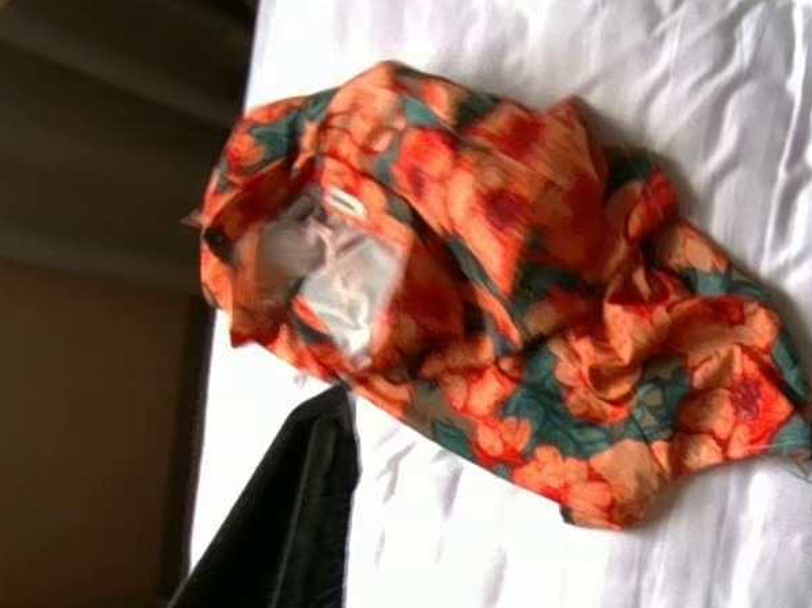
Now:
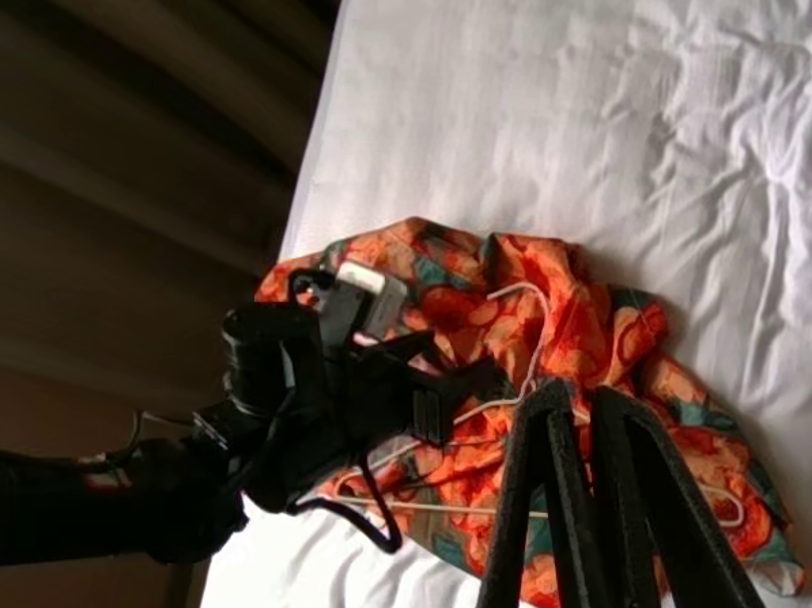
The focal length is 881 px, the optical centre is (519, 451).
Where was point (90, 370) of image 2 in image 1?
[62, 247]
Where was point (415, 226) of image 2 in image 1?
[390, 71]
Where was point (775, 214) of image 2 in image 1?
[802, 42]
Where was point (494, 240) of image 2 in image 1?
[480, 87]
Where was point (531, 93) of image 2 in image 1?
out of view
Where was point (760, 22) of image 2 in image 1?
out of view
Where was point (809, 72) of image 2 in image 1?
out of view
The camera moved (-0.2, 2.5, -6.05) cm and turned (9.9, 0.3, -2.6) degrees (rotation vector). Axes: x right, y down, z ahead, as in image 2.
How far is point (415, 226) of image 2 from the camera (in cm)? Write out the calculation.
Same point in image 1: (390, 71)
Lens distortion: small
Without the rotation = (390, 71) rotated by (-9.9, -0.3, 2.6) degrees = (406, 235)
Shift in x = 406 - 415 = -9 px, too small to triangulate
Depth ~ 85.2 cm
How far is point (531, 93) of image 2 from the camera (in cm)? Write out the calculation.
Same point in image 1: out of view, so can't triangulate
Depth ~ 89.6 cm
